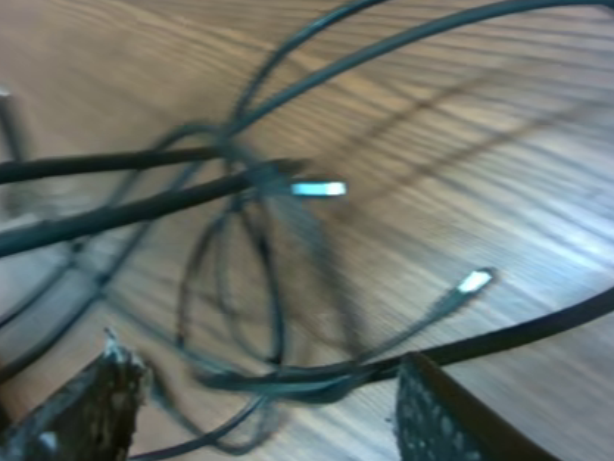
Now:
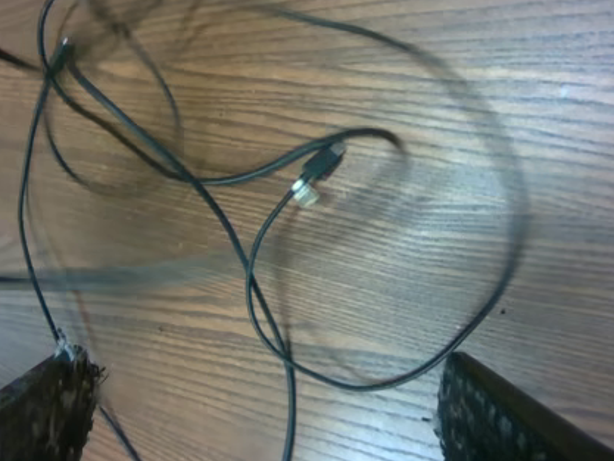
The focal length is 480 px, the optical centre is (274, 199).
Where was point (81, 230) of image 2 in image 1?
[199, 240]
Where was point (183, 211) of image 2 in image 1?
[344, 273]
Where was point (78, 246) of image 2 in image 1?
[188, 257]
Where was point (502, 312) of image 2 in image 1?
out of view
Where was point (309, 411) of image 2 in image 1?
out of view
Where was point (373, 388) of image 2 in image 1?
out of view
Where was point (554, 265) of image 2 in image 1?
out of view
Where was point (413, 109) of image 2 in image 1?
out of view
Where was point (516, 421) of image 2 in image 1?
on the gripper
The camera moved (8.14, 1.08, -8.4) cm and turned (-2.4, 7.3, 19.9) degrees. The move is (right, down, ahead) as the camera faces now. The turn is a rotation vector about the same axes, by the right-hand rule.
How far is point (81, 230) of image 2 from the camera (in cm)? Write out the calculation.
In image 1: (199, 240)
Lens distortion: small
Without the rotation = (199, 240) rotated by (2.4, -7.3, -19.9) degrees = (152, 255)
Parallax in x = 152 - 81 = 71 px
Pixels from centre = 152 - 274 = -122 px
Depth = (focal length * move right - pixels from centre * move ahead) / parallax = (480 * 8.14 - (-122) * (-8.4)) / 71 = (3907.2 - 1024.8) / 71 = 2882.4 / 71 = 40.6 cm
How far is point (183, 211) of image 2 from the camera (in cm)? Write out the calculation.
In image 1: (344, 273)
Lens distortion: small
Without the rotation = (344, 273) rotated by (2.4, -7.3, -19.9) degrees = (301, 235)
Parallax in x = 301 - 183 = 118 px
Pixels from centre = 301 - 274 = 27 px
Depth = (focal length * move right - pixels from centre * move ahead) / parallax = (480 * 8.14 - 27 * (-8.4)) / 118 = (3907.2 - (-226.8)) / 118 = 4134 / 118 = 35.0 cm
